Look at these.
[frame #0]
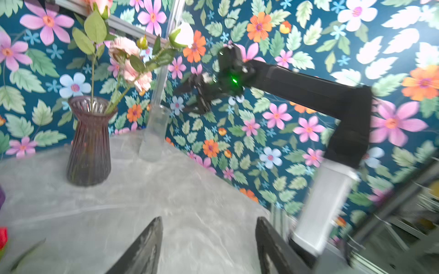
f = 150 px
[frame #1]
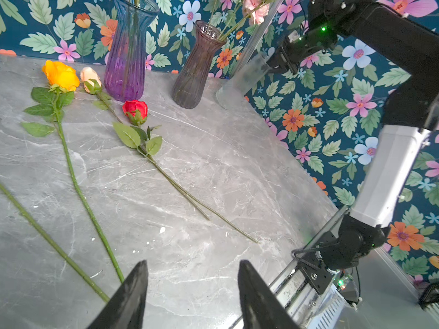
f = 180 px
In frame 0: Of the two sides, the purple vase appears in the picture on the left.
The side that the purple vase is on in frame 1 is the left.
